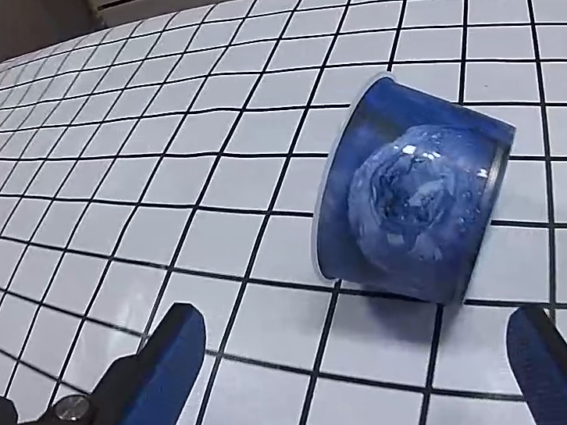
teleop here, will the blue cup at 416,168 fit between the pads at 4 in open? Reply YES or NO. YES
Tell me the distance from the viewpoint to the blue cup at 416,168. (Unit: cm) 14.3
